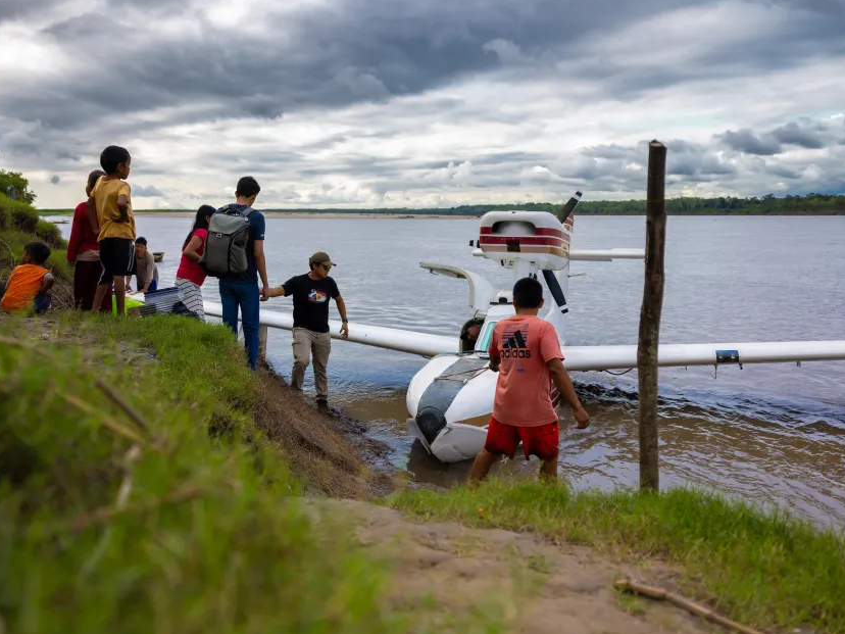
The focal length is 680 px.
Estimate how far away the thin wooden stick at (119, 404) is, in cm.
227.3
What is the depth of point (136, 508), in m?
1.781
